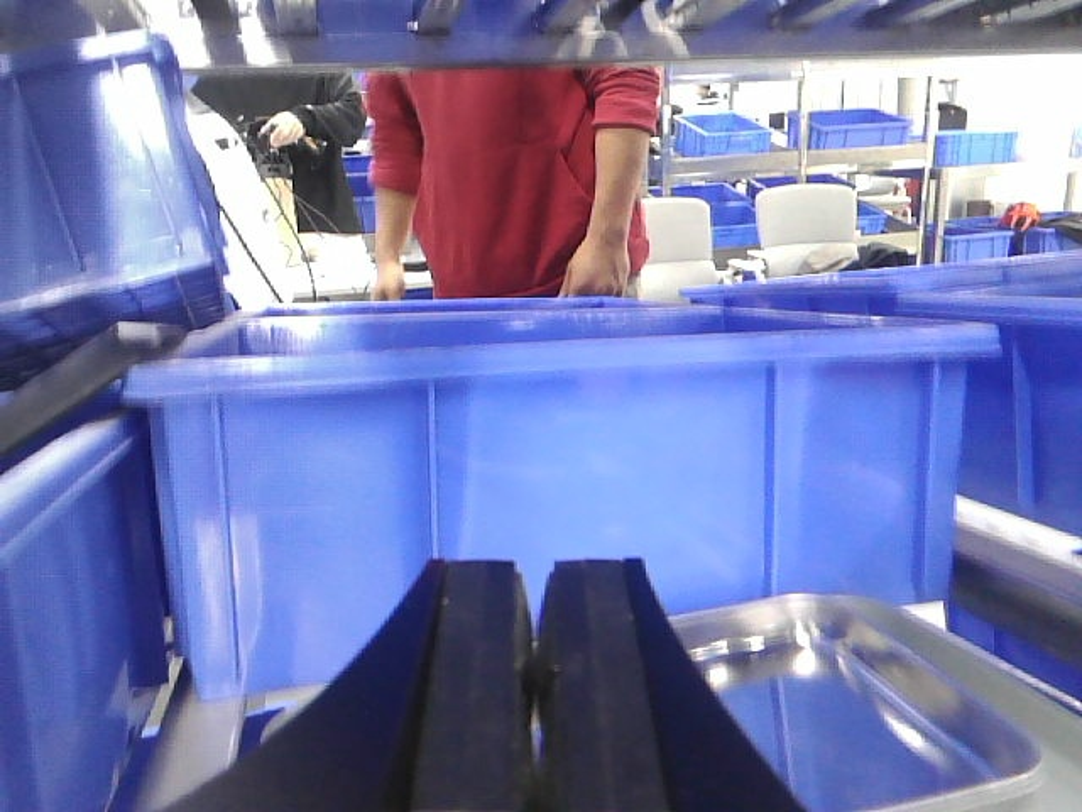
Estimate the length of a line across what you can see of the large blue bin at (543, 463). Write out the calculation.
Actual span ≈ 46.7 cm
Opposite edges: (166, 515), (961, 406)
Span in the image = √((961 - 166)² + (515 - 406)²) = 802 px
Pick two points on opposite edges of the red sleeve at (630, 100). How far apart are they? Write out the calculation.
Actual span ≈ 9.3 cm
Opposite edges: (594, 100), (658, 100)
Span in the image = 658 - 594 = 64 px
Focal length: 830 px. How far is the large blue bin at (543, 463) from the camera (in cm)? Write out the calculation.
Distance = focal length × actual span / span in the image = 830 × 46.7 / 802 = 48.3 cm
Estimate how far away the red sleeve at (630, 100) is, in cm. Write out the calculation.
Distance = focal length × actual span / span in the image = 830 × 9.3 / 64 = 120.6 cm
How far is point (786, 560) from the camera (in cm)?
50.8
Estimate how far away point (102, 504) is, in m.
0.39
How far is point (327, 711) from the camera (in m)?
0.08
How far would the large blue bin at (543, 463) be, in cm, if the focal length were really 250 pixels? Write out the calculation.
Distance = focal length × actual span / span in the image = 250 × 46.7 / 802 = 14.6 cm
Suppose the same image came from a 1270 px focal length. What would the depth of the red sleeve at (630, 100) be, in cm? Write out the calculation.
Distance = focal length × actual span / span in the image = 1270 × 9.3 / 64 = 184.5 cm
